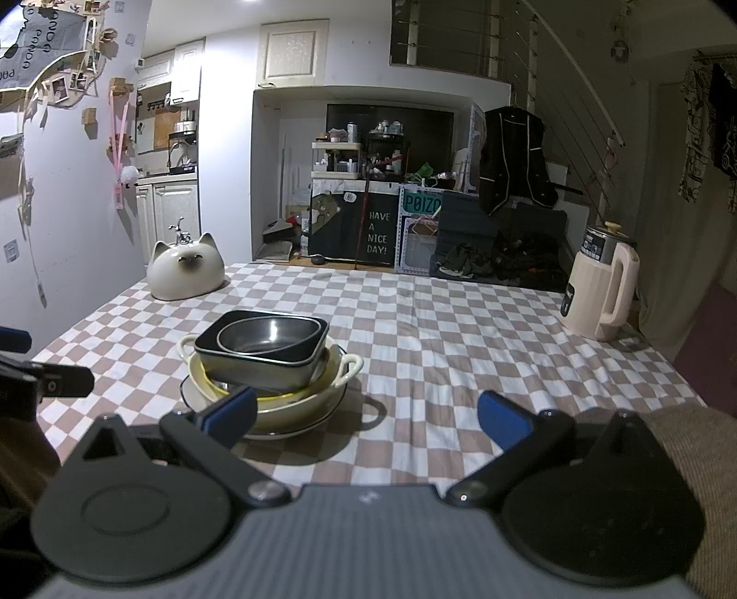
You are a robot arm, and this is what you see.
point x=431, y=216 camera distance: 2054mm.
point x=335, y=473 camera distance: 310mm.
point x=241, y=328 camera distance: 343mm.
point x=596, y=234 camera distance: 489mm.
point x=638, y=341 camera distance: 586mm.
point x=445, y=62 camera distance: 1617mm.
